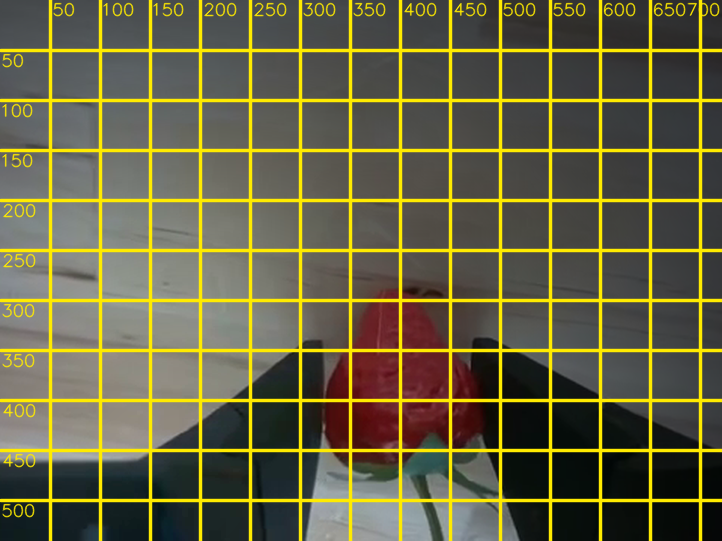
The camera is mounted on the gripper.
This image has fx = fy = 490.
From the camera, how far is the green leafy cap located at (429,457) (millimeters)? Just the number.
89
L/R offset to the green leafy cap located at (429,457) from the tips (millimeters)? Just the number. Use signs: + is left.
-3
